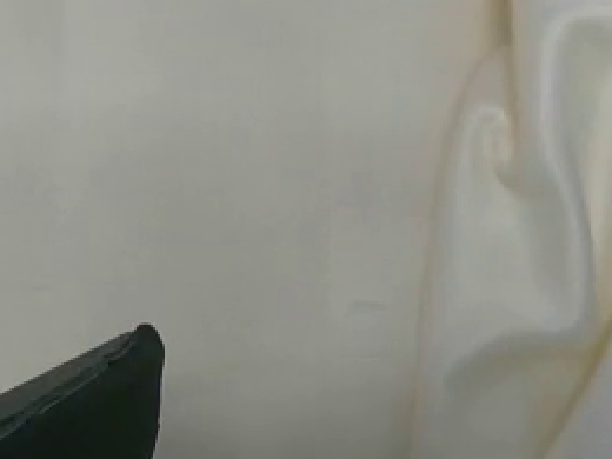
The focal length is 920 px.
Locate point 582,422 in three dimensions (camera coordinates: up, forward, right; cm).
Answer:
(-4.7, 21.7, 6.7)

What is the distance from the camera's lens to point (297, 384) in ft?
0.753

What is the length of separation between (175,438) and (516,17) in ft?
0.458

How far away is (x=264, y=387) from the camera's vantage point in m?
0.227

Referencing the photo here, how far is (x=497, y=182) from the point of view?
0.239 meters

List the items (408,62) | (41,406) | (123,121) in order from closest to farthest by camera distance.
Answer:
(41,406) → (123,121) → (408,62)

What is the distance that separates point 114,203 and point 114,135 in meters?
0.016

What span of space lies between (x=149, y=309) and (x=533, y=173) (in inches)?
3.96

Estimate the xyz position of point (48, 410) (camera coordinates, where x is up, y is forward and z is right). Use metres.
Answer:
(-0.022, 0.116, -0.030)

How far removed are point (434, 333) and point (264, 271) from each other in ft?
0.146

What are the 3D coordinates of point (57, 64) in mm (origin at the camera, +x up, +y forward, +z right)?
(38, 224, -56)

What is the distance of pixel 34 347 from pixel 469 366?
0.100 meters

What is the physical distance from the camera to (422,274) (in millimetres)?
243

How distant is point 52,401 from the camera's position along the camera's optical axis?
0.390ft

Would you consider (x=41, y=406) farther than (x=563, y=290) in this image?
No

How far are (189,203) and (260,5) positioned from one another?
0.056 meters

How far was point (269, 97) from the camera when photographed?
24.0cm

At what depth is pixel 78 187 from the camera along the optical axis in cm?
22.1

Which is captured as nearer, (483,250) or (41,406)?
(41,406)

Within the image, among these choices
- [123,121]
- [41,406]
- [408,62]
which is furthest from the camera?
[408,62]

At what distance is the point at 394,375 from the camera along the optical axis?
237 mm

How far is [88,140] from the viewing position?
0.224 metres
